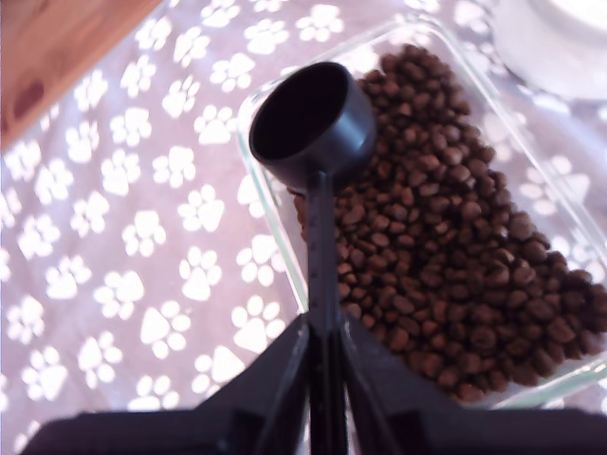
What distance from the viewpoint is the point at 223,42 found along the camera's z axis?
32.8cm

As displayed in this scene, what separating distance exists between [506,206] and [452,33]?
141 millimetres

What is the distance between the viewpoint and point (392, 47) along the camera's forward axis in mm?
286

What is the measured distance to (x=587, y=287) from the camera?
16.7 cm

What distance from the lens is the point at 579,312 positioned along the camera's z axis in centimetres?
16.5

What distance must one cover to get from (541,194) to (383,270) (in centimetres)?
10.2

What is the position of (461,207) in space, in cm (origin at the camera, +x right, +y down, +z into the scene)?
(7.2, -1.2, 20.5)

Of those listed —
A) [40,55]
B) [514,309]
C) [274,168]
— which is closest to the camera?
[274,168]

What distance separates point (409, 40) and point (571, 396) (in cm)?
22.8

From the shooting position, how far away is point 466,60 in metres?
0.270

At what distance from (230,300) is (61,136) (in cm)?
20.4

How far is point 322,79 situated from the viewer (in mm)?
162

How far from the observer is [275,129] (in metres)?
0.172

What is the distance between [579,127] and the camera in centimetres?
23.7

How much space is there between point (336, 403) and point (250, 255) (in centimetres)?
16.7

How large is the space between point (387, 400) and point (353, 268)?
0.420 ft

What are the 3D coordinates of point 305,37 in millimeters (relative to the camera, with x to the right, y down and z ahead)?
(-3, -140, 310)

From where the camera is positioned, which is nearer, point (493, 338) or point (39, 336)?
point (493, 338)

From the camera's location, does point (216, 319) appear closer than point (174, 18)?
Yes

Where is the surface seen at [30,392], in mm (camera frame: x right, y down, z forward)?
(-178, 103, 275)

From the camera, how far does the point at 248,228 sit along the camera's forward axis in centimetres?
27.1

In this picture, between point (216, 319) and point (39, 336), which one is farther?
point (39, 336)

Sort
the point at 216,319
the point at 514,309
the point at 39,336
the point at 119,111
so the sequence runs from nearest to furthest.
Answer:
the point at 514,309 < the point at 216,319 < the point at 39,336 < the point at 119,111
